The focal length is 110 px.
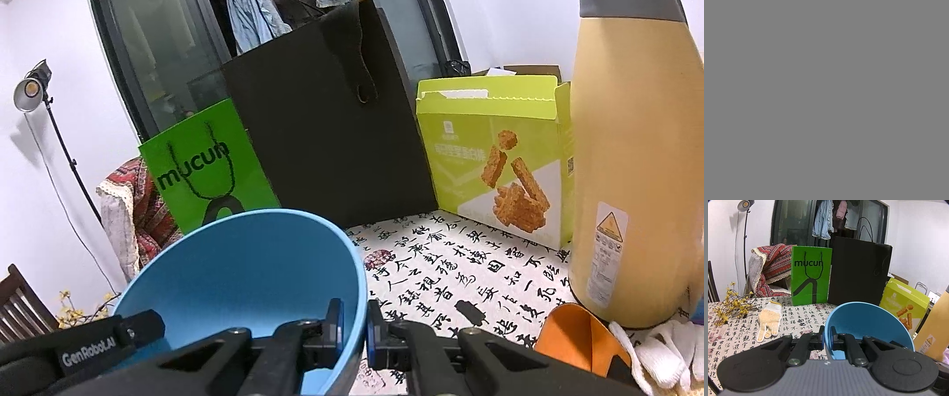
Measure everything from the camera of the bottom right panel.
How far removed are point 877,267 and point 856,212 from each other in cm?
282.6

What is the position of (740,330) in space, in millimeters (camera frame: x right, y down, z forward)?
(-338, 121, 331)

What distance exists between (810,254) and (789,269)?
1.986 ft

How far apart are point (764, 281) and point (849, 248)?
0.790 metres

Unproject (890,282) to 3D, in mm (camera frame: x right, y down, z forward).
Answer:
(279, -71, 461)

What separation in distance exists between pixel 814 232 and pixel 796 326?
7.939 ft

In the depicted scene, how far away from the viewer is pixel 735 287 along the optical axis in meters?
1.368

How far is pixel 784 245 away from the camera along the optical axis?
0.952 metres

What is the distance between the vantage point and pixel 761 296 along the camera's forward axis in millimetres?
782

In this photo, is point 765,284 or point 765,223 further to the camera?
point 765,223

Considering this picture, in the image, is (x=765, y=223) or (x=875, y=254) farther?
(x=765, y=223)

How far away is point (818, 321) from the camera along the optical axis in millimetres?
458

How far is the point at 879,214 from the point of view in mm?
1952

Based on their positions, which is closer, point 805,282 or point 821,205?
point 805,282

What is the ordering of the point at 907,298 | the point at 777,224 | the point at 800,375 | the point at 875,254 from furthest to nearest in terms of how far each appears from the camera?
the point at 777,224
the point at 875,254
the point at 907,298
the point at 800,375

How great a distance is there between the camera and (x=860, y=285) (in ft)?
1.683

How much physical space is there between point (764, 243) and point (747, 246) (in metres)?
0.303

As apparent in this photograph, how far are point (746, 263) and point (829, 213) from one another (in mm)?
2020

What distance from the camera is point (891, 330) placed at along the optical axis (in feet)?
0.616

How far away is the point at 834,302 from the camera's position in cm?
58.8

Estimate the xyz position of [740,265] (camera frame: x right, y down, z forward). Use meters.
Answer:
(-1.332, -0.503, 1.297)

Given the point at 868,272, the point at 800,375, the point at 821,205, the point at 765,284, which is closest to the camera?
the point at 800,375

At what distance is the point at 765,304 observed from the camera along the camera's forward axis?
51.7 cm
